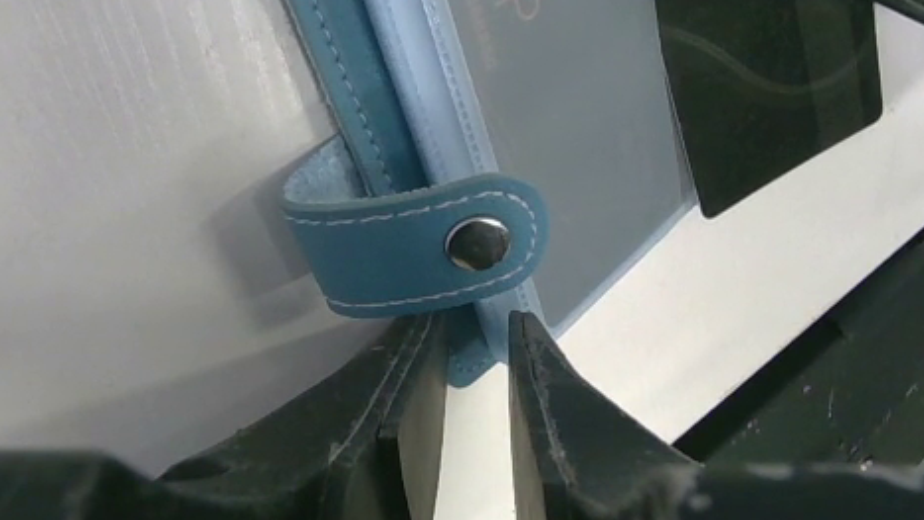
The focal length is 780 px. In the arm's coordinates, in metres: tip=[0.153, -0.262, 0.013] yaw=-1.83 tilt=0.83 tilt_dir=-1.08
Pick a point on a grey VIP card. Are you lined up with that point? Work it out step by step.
Grey VIP card: at (535, 50)
Where the gripper would land if lowered vertically: (455, 305)
Gap right in the picture ≈ 0.016 m
Gap up in the picture ≈ 0.049 m
Picture right, in the arm's axes = (cos(yaw), sin(yaw)) = (cos(-1.83), sin(-1.83)) = (-0.256, -0.967)
Picture up, in the arm's axes = (-sin(yaw), cos(yaw)) = (0.967, -0.256)
Move = gap right × picture right + gap up × picture up = 0.016 × (-0.256, -0.967) + 0.049 × (0.967, -0.256) = (0.043, -0.028) m
Goal = tip + move = (0.153, -0.262) + (0.043, -0.028) = (0.196, -0.290) m
Distance to move = √(0.043² + (-0.028)²) = 0.051 m
Lined up (within 0.02 m)? 0.051 ≥ 0.02, so no
